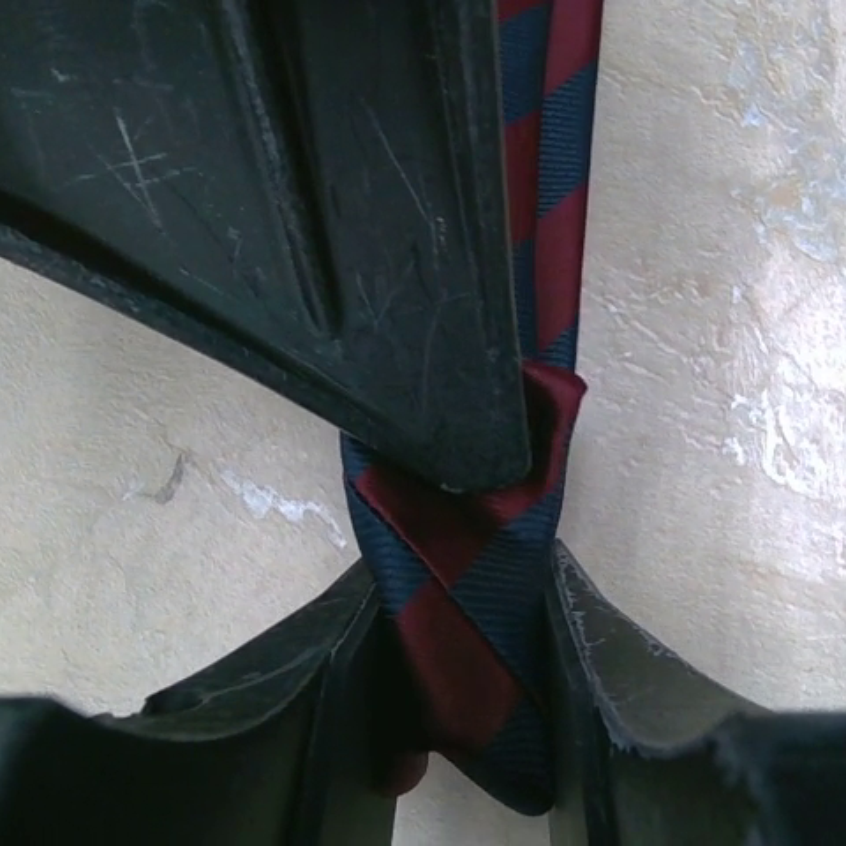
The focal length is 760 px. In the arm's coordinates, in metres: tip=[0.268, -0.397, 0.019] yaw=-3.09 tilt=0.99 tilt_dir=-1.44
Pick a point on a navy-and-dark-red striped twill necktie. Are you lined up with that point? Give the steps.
Navy-and-dark-red striped twill necktie: at (455, 550)
Going straight down, the gripper lands at: (476, 551)
Error right in the image ~ 0.002 m
Error up in the image ~ 0.001 m
Image right, in the arm's axes = (cos(yaw), sin(yaw)) = (cos(-3.09), sin(-3.09)) = (-0.999, -0.052)
Image up, in the arm's axes = (-sin(yaw), cos(yaw)) = (0.052, -0.999)
Move = error right * image right + error up * image up = 0.002 * (-0.999, -0.052) + 0.001 * (0.052, -0.999) = (-0.002, -0.001) m
New position = tip + move = (0.268, -0.397) + (-0.002, -0.001) = (0.266, -0.398) m
Distance to move = sqrt((-0.002)**2 + (-0.001)**2) = 0.002 m
Lined up (within 0.02 m)? 0.002 < 0.02, so yes
